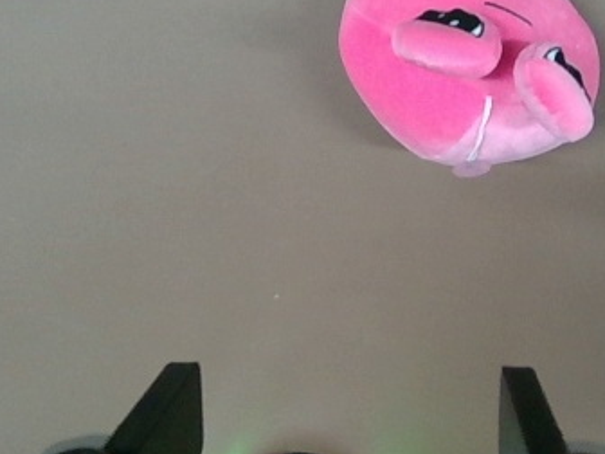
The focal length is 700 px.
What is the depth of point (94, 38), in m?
0.577
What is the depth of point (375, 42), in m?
0.457
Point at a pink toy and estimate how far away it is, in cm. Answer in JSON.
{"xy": [470, 58], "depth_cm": 37.9}
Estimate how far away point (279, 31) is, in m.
0.565
